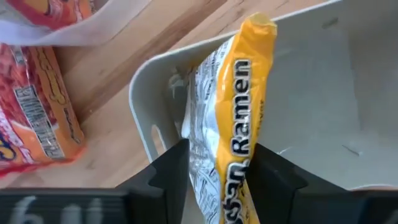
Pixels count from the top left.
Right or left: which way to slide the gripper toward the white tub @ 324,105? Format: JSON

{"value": "right"}

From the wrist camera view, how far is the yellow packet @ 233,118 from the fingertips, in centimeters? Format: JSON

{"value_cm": 3.8}

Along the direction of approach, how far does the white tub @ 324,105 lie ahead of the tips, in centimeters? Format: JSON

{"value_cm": 9.2}

